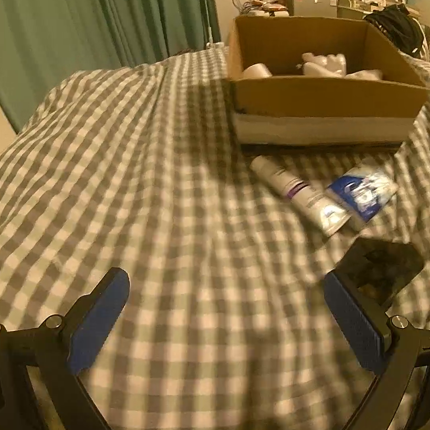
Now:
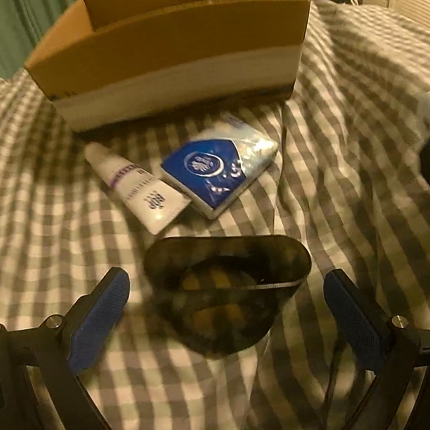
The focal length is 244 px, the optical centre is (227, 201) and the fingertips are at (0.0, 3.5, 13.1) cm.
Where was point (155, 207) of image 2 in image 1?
[327, 217]
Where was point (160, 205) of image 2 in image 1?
[331, 216]
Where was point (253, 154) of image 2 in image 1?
[385, 192]
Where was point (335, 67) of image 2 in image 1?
[427, 131]
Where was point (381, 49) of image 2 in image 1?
out of view
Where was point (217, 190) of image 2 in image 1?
[367, 211]
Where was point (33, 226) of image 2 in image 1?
[216, 214]
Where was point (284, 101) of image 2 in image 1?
[393, 153]
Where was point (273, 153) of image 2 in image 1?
[394, 192]
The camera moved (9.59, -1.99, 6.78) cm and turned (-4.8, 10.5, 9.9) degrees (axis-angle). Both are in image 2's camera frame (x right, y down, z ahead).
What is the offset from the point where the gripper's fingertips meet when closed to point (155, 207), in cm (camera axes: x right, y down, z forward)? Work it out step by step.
Same point in image 1: (327, 217)
Lens distortion: too large to triangulate
Depth ≈ 14.7 cm
Right of the camera ≈ -4.5 cm
Down from the camera ≈ 0.4 cm
Offset = (right, down, depth) - fingertips = (-4.5, 0.4, 14.7) - (0.0, 3.5, 13.1) = (-4.5, -3.1, 1.6) cm
Is that point where the fingertips would close? no
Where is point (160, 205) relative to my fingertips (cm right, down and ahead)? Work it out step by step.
Same point in image 1: (331, 216)
Lens distortion: too large to triangulate
Depth ≈ 14.9 cm
Right of the camera = (x - centre x) × depth / focal length = (160 - 227) × 14.9 / 244 = -4.1 cm
Down from the camera = (y - centre y) × depth / focal length = (205 - 201) × 14.9 / 244 = 0.2 cm
Offset = (right, down, depth) - fingertips = (-4.1, 0.2, 14.9) - (0.0, 3.5, 13.1) = (-4.1, -3.3, 1.8) cm
Is that point where the fingertips would close? no
